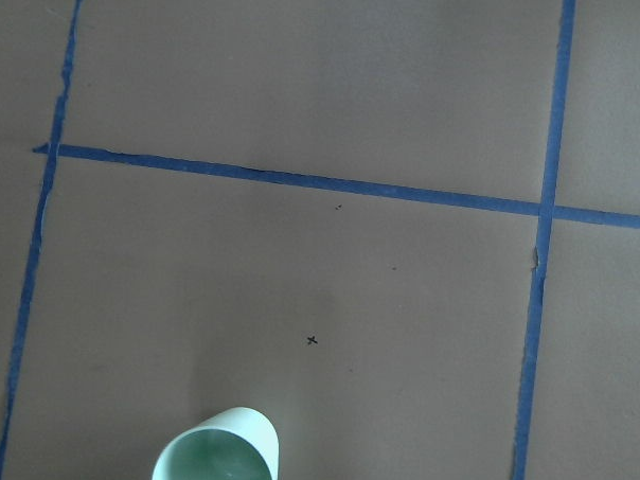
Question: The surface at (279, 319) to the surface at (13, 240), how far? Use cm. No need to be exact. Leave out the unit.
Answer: 23

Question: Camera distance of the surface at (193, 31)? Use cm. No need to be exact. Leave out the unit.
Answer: 41

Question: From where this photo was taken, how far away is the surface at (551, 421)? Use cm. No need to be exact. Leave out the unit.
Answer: 37

